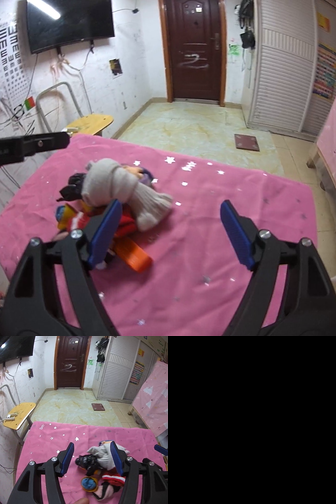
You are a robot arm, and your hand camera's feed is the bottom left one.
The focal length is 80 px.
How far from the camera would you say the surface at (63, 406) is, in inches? 64in.
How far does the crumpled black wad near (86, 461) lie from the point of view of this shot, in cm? 16cm.
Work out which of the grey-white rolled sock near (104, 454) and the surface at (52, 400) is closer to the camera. The grey-white rolled sock near (104, 454).
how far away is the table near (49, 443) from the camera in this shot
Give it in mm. 230mm.
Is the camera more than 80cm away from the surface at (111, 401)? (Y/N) Y.
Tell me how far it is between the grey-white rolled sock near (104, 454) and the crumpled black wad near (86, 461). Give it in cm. 4cm.
